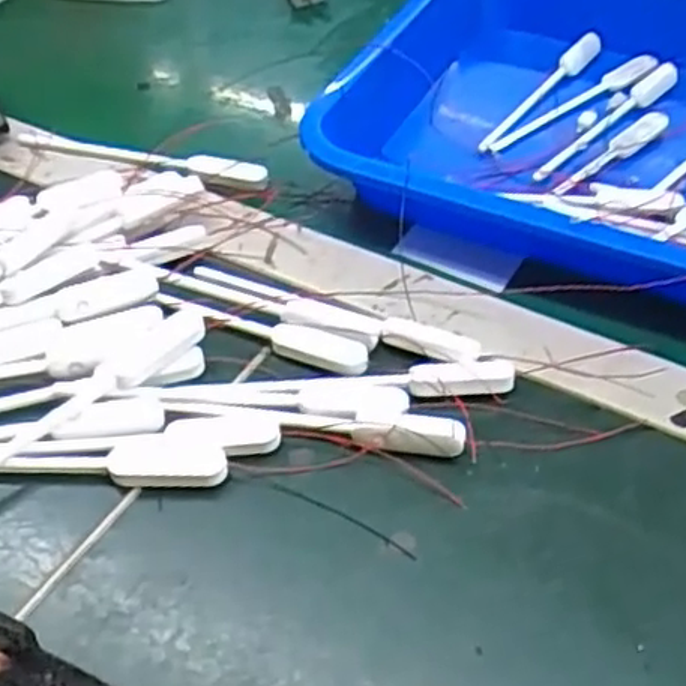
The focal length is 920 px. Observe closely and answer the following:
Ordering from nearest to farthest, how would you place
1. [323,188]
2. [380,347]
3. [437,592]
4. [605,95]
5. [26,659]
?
[26,659]
[437,592]
[380,347]
[323,188]
[605,95]

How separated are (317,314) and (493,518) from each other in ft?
0.409

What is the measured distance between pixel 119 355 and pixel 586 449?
19.9cm

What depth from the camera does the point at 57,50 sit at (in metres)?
0.634

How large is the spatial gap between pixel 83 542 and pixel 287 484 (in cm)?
7.9

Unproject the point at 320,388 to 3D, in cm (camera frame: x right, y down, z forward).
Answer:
(-0.9, 1.9, 39.0)

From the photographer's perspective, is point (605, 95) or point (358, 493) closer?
point (358, 493)

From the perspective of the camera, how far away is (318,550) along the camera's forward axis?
0.344 metres

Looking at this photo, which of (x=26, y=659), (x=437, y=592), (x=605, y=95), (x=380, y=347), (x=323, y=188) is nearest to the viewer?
(x=26, y=659)

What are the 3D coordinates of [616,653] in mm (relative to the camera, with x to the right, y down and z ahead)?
(94, 108, 310)

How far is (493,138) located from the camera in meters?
0.524

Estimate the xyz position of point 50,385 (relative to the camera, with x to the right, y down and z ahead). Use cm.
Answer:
(-12.2, 1.8, 39.2)

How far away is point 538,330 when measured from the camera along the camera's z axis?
41.5 centimetres

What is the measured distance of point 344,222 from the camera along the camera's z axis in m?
0.504

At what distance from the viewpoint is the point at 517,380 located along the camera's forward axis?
0.397 metres

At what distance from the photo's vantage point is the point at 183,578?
0.340m

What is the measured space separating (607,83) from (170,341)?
32.8 centimetres

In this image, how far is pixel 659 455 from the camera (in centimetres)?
36.8

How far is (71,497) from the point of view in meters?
0.361

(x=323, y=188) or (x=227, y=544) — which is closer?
(x=227, y=544)

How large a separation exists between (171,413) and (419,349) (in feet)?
0.364

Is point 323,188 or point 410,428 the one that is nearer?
point 410,428

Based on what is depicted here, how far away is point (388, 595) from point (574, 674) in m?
0.070
